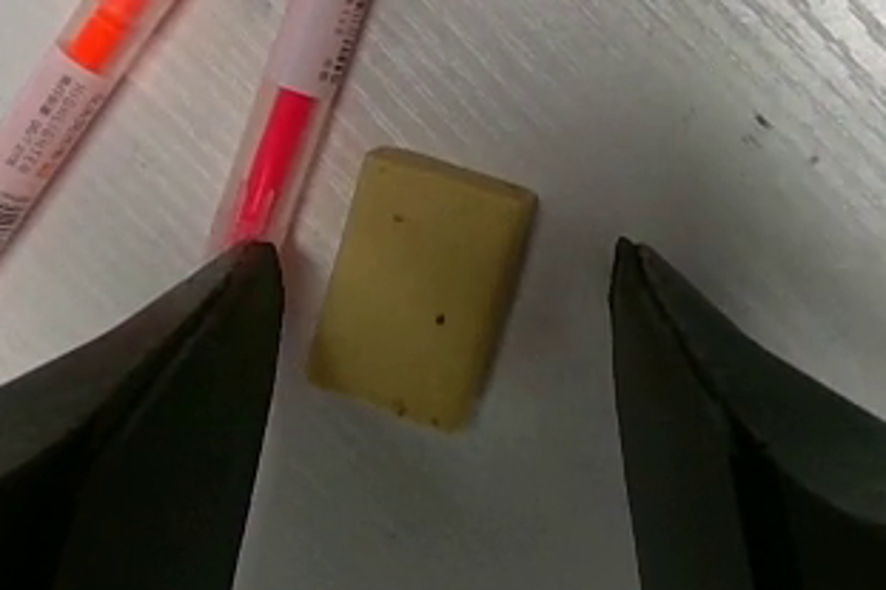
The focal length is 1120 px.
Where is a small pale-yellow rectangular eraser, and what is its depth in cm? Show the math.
Location: (425, 286)
Edges: (385, 408), (457, 167)
Size in the image = sqrt((457 - 385)^2 + (408 - 167)^2) = 252 px
True size ≈ 3.5 cm
Distance from the camera = focal length * true size / size in the image = 1120 * 3.5 / 252 = 15.6 cm
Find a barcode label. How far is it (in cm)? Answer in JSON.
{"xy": [64, 118], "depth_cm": 16.0}
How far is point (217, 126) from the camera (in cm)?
15.7
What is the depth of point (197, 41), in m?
0.156
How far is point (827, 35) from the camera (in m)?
0.142
